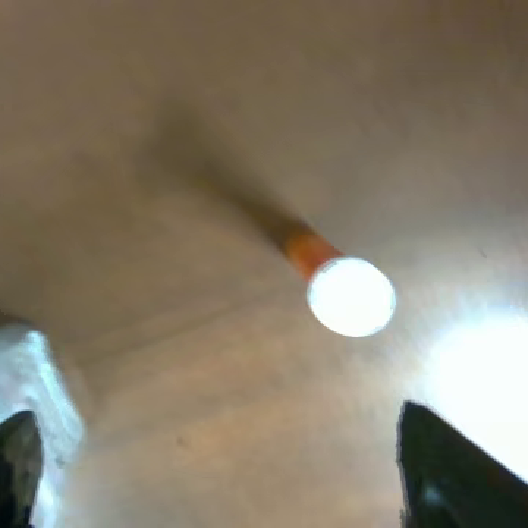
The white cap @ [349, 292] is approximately 4 cm in width.
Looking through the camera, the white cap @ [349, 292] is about 22 cm away.
